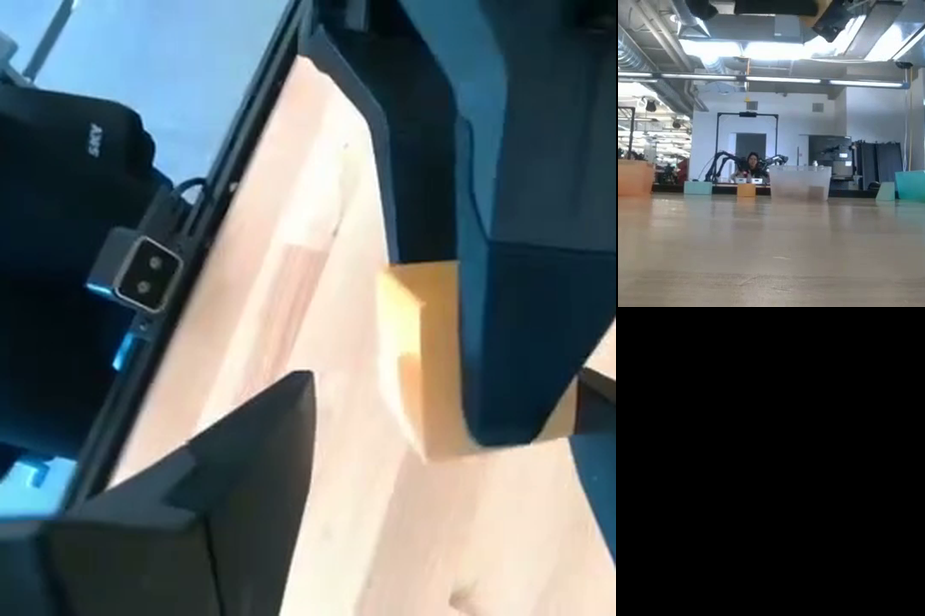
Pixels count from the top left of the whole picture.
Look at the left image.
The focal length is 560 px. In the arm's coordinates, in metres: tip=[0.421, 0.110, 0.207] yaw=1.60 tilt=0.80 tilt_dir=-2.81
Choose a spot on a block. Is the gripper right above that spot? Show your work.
Block: at (420, 349)
Where the gripper would land: (441, 403)
Error right in the image ≈ 0.000 m
Error up in the image ≈ 0.006 m
Image right, in the arm's axes = (cos(yaw), sin(yaw)) = (cos(1.60), sin(1.60)) = (-0.029, 1.000)
Image up, in the arm's axes = (-sin(yaw), cos(yaw)) = (-1.000, -0.029)
Move = error right × image right + error up × image up = 0.000 × (-0.029, 1.000) + 0.006 × (-1.000, -0.029) = (-0.006, 0.000) m
New position = tip + move = (0.421, 0.110) + (-0.006, 0.000) = (0.415, 0.110) m
Distance to move = √((-0.006)² + 0.000²) = 0.006 m
Lined up (within 0.02 m)? 0.006 < 0.02, so yes
